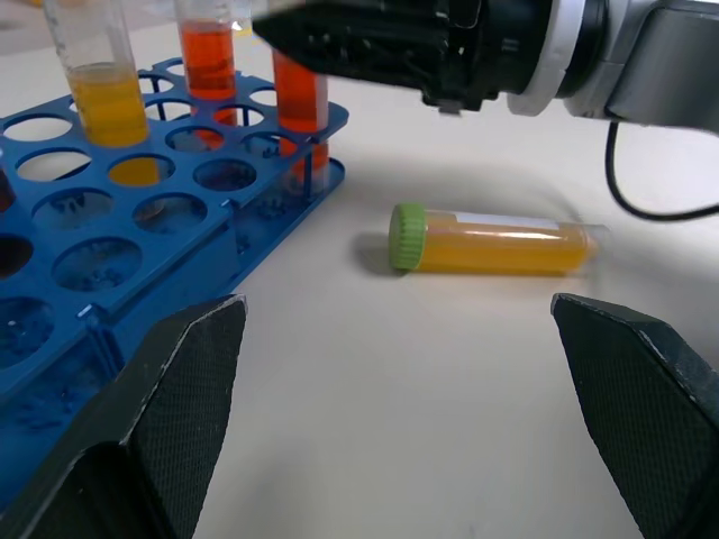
* **the spot at 208,359 camera distance (inches):** 3.1
* **the spot at 651,509 camera distance (inches):** 2.7
* **the spot at 214,290 camera distance (inches):** 7.9
* **the spot at 310,179 camera distance (inches):** 9.9
* **the spot at 624,66 camera distance (inches):** 7.1
* **the spot at 223,37 camera distance (inches):** 9.6
* **the spot at 302,460 depth estimate (inches):** 6.1
* **spatial distance the spot at 310,179 to the spot at 223,37 (inches):** 3.6
